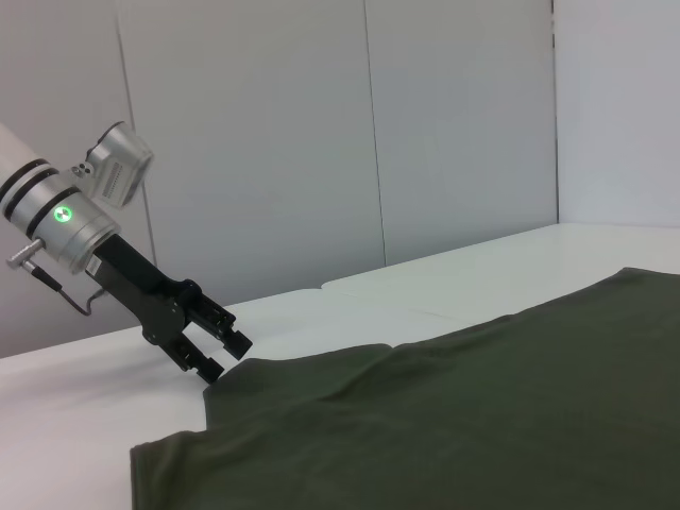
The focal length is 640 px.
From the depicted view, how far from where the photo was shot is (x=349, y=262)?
112.7cm

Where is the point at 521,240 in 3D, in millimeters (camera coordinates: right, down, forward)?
(322, -29, 1188)

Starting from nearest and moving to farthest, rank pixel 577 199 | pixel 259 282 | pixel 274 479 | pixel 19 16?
pixel 274 479, pixel 19 16, pixel 259 282, pixel 577 199

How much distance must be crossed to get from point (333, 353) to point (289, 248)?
45.1cm

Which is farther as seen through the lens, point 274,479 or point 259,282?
point 259,282

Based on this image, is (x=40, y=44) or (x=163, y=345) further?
(x=40, y=44)

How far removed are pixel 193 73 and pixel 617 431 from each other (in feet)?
2.548

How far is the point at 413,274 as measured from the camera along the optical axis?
39.61 inches

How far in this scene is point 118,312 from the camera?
937 mm

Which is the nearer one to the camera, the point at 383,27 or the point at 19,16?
the point at 19,16

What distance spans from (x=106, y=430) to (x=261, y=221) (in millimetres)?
551

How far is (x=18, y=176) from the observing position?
57.5cm

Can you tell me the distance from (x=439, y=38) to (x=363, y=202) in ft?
1.061

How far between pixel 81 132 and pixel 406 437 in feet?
2.228

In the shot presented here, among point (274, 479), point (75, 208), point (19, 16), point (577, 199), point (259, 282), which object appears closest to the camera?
point (274, 479)

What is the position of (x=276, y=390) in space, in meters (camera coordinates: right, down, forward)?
(-0.060, 0.115, 0.553)

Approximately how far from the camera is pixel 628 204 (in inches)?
46.65

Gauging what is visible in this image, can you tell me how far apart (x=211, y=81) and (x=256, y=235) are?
245 mm

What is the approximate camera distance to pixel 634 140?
1.153 m

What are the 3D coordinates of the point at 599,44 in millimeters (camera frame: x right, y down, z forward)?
(458, -385, 1175)

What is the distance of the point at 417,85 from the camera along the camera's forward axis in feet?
3.760

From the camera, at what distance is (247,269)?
1031 mm

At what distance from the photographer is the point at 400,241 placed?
117.3 centimetres
